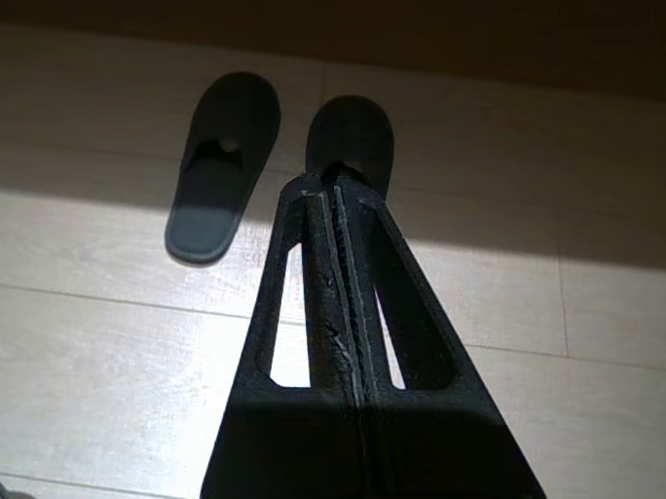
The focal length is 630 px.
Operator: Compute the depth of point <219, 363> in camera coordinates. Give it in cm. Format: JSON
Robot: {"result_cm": 68.6}
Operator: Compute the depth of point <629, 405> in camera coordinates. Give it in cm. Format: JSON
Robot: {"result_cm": 71.6}
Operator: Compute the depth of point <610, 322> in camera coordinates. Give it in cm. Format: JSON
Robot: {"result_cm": 75.3}
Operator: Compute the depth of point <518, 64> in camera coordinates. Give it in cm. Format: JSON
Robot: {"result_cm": 89.8}
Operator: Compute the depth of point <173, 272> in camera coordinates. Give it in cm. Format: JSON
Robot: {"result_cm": 72.1}
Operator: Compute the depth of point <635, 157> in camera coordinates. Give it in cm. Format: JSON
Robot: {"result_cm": 85.2}
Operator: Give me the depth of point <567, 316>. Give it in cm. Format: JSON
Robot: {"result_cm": 75.1}
